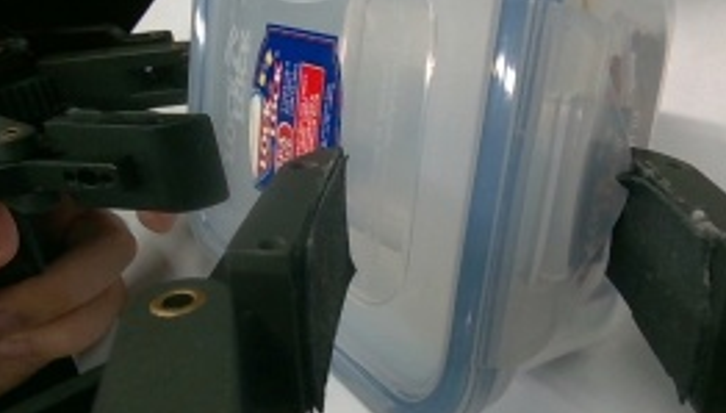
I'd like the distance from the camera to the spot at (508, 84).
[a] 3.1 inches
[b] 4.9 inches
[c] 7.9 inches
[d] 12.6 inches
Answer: a
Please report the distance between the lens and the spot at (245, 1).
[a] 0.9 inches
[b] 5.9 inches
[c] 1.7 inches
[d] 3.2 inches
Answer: b
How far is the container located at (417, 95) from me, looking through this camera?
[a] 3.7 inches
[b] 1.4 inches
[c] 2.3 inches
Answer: a
